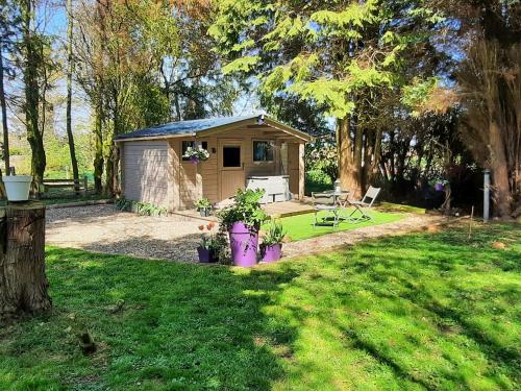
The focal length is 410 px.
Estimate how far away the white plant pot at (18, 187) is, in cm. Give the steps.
Endpoints: (2, 180), (31, 180)
Actual size ≈ 25.8 cm
Size in the image = 31 - 2 = 29 px
Depth = focal length × actual size / size in the image = 410 × 25.8 / 29 = 364.8 cm
